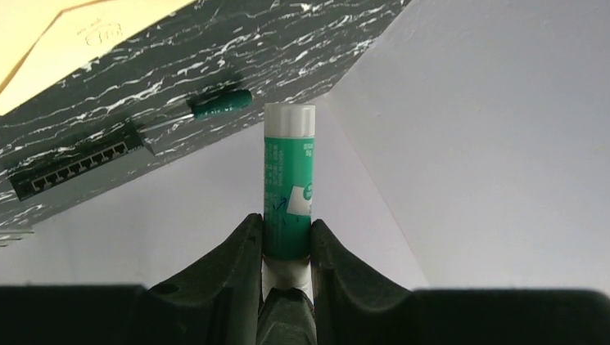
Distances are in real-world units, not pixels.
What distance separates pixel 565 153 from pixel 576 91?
8.4 centimetres

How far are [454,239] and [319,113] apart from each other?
426 millimetres

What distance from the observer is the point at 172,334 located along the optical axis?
0.149 ft

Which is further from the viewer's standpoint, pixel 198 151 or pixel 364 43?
pixel 198 151

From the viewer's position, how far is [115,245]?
725 millimetres

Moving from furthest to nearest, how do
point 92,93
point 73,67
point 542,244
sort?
1. point 542,244
2. point 92,93
3. point 73,67

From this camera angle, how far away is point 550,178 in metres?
0.491

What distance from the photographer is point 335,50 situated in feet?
1.867

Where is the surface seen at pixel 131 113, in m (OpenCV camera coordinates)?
(-0.198, -0.068, 0.397)

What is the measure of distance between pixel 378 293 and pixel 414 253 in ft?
2.965

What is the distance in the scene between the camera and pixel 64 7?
0.650 ft

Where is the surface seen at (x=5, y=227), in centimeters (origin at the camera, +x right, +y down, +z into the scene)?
(-51.1, 9.4, 57.5)

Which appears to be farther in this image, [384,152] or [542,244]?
[384,152]

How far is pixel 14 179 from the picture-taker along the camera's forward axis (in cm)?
40.4

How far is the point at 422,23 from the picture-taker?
538 millimetres

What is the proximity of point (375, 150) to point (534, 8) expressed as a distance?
456 millimetres

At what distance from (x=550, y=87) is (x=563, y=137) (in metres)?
0.066

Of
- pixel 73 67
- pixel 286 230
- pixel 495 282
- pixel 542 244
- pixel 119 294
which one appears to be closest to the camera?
pixel 119 294

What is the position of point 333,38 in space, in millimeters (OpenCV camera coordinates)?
(40, -190, 506)

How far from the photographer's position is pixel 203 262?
3.61 inches

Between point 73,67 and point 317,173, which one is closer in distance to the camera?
point 73,67

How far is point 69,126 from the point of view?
1.143ft

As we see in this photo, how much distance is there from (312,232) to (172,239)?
70.5 centimetres
